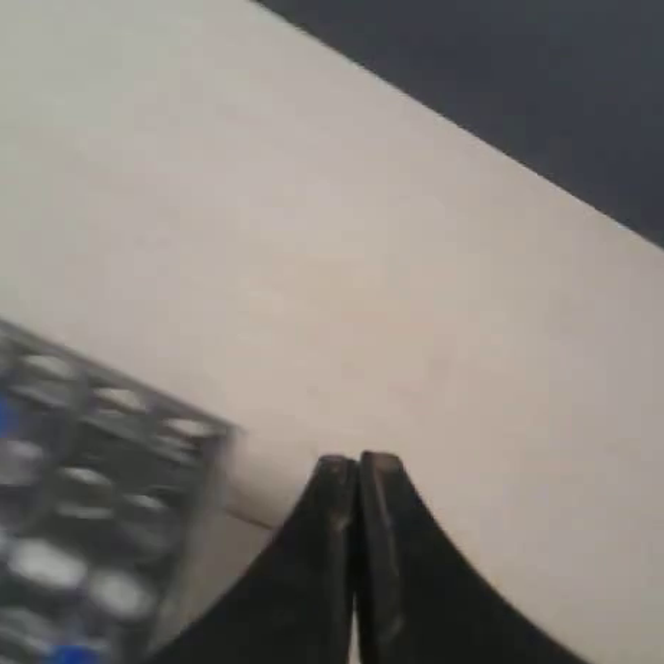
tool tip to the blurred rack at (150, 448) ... 16.0 cm.
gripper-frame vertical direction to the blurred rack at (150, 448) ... Down.
